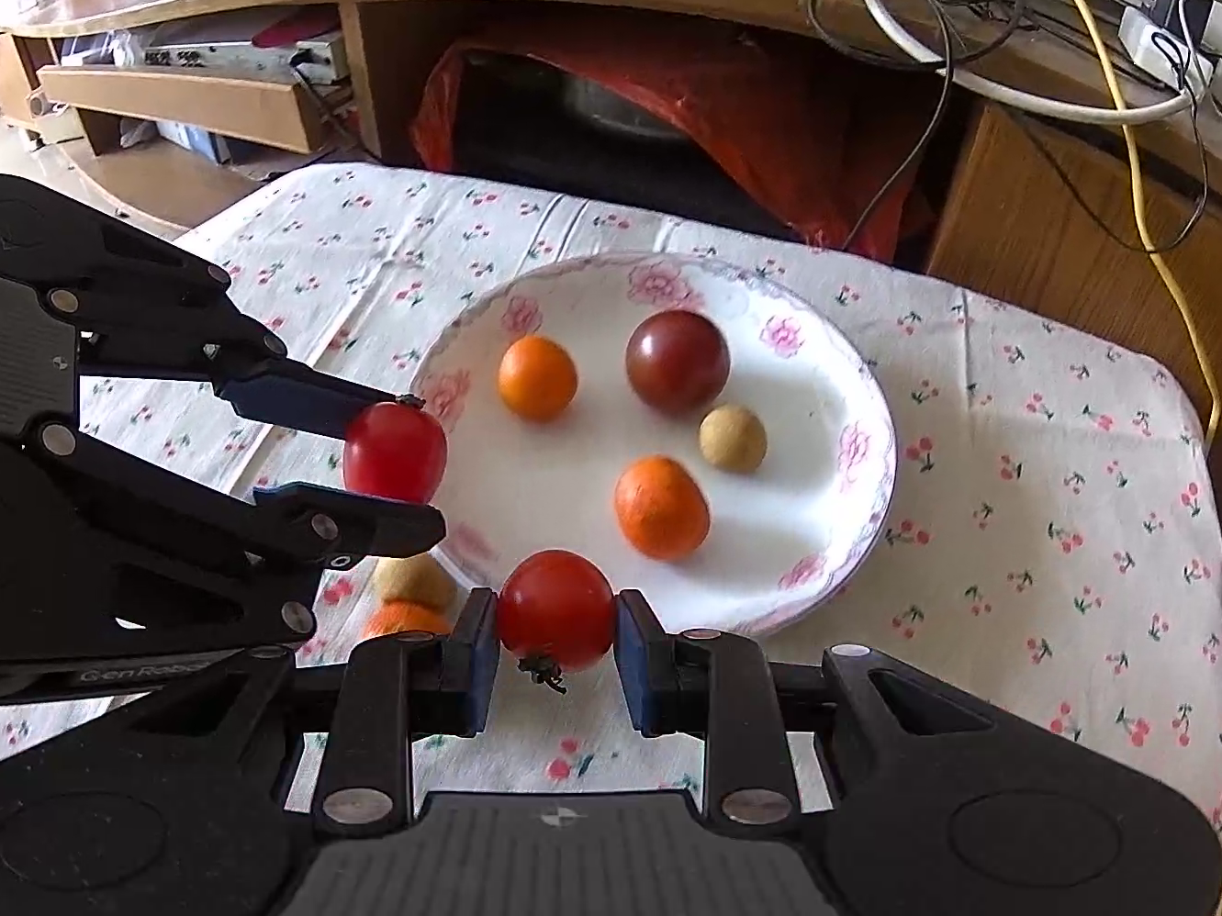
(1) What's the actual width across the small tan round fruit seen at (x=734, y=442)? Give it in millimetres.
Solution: Approximately 26 mm.
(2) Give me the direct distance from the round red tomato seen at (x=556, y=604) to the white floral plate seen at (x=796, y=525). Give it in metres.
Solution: Approximately 0.131 m.
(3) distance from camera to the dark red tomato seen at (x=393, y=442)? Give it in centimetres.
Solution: Approximately 18.0 cm.
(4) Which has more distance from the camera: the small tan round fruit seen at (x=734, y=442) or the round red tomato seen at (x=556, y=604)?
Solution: The small tan round fruit.
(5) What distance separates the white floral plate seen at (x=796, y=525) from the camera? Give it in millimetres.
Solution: Approximately 237 mm.
